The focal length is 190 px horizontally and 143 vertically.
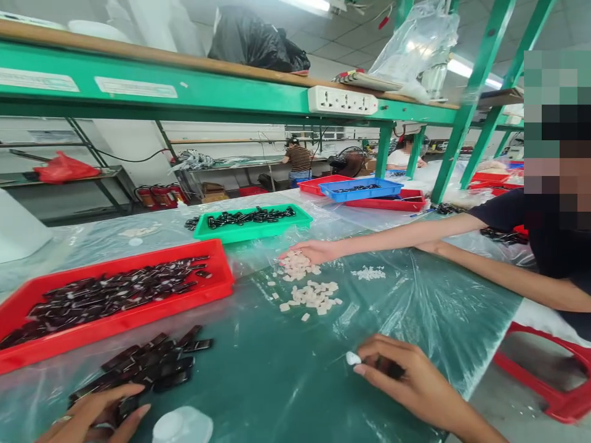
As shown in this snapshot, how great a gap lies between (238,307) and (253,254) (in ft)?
0.711

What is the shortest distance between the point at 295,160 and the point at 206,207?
2.074 meters

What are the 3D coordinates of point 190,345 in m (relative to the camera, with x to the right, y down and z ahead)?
(-0.170, 0.271, 0.350)

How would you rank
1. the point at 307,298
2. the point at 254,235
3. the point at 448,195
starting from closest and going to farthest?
the point at 307,298
the point at 254,235
the point at 448,195

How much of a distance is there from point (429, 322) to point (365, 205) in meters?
0.641

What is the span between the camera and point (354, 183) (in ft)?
3.421

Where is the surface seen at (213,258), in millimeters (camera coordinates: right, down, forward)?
(-221, 135, 571)

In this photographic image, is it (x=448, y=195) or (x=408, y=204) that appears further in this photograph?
(x=448, y=195)

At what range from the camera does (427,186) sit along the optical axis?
0.981 m

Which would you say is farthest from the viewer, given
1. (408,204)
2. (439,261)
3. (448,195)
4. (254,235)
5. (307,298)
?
(448,195)

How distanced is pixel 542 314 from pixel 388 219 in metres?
0.579

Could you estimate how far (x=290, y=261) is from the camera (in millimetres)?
489

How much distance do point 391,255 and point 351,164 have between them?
4.435ft

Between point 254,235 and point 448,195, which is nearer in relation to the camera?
point 254,235

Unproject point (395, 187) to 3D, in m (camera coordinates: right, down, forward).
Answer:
(0.472, -0.213, 0.838)

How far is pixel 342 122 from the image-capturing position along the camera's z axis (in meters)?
0.682

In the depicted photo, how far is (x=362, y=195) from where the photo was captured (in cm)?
83.3

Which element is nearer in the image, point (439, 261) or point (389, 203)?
point (439, 261)

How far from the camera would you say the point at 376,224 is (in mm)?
723

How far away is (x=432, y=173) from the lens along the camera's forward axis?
43.77 inches

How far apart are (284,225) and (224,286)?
31.4 centimetres

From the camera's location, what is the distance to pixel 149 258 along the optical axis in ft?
1.946

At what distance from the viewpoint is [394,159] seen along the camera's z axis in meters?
1.911
